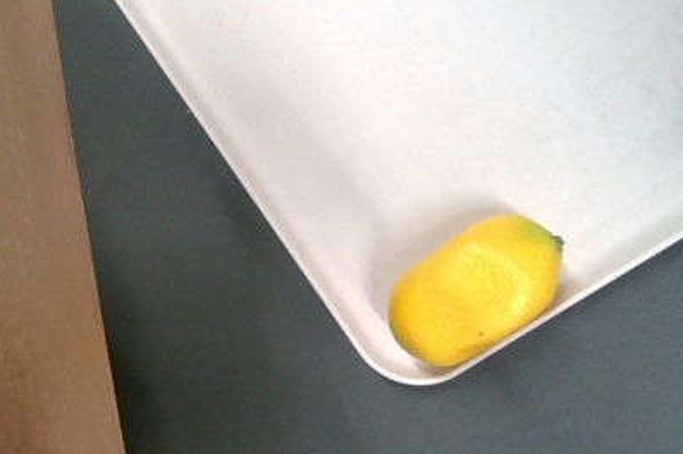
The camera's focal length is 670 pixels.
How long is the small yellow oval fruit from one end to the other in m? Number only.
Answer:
0.080
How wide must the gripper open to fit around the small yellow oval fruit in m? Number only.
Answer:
0.048
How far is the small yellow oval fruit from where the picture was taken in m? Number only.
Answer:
0.280
